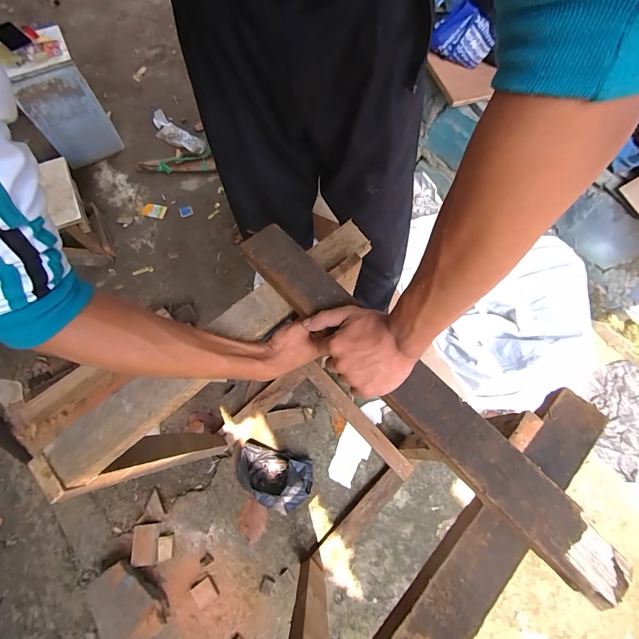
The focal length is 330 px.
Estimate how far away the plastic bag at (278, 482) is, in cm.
96.0
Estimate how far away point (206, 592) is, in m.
0.858
